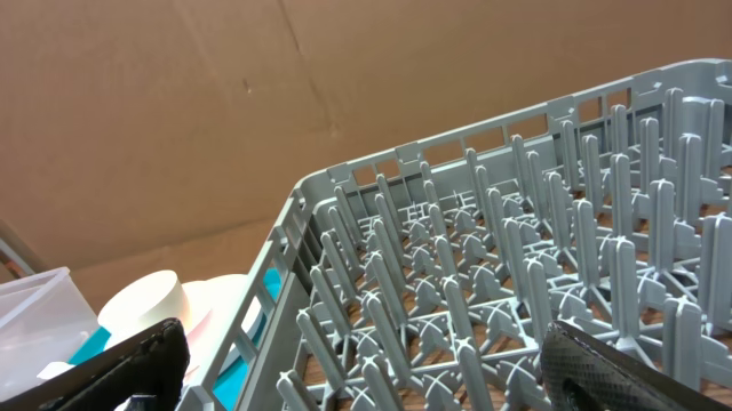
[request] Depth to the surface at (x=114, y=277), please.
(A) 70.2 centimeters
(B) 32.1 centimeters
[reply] A
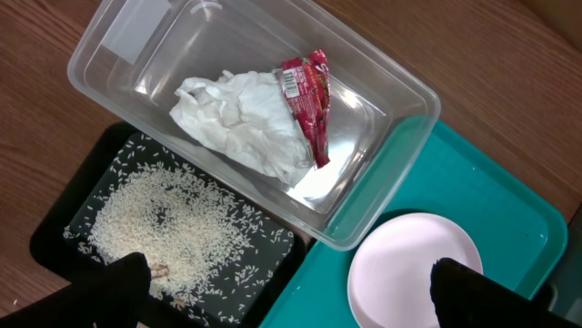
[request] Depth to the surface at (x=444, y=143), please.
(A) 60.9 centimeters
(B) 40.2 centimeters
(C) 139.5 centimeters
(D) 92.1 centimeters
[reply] B
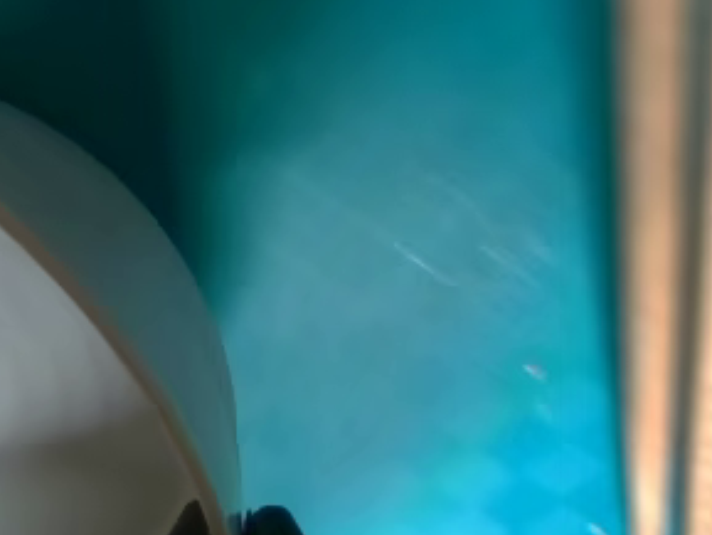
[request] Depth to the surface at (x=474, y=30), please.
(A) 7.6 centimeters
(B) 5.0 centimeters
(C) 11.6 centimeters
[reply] C
